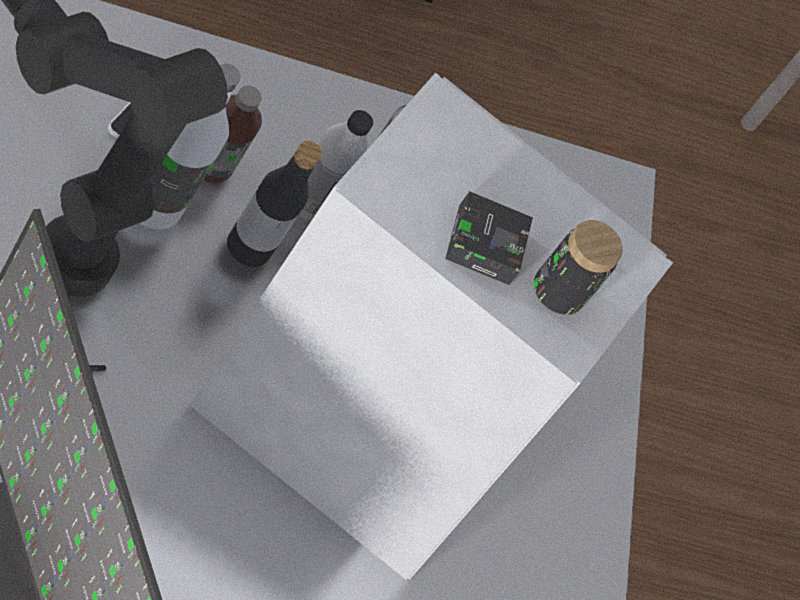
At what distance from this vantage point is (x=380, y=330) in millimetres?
3639

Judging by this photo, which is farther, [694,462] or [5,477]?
[694,462]

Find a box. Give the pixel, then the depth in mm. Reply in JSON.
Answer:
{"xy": [489, 238], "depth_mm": 3524}

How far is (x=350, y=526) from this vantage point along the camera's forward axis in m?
3.921

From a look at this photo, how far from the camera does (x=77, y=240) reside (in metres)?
3.893

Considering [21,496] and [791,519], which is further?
[791,519]

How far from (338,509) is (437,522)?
0.151m

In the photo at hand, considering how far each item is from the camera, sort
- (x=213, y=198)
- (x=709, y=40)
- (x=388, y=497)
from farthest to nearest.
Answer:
(x=709, y=40)
(x=213, y=198)
(x=388, y=497)

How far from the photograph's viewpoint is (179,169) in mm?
3929

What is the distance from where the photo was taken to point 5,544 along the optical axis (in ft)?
12.306

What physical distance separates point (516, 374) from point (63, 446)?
497 mm

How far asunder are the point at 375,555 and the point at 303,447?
0.170 m

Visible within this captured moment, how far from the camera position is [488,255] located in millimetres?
3513

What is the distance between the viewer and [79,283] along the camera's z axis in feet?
12.891

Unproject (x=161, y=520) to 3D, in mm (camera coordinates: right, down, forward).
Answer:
(-281, 260, 3850)

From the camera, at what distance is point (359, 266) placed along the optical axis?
358.5 centimetres

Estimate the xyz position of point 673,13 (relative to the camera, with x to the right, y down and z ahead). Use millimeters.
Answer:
(466, -488, 5567)

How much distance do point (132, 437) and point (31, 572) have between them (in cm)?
28.6
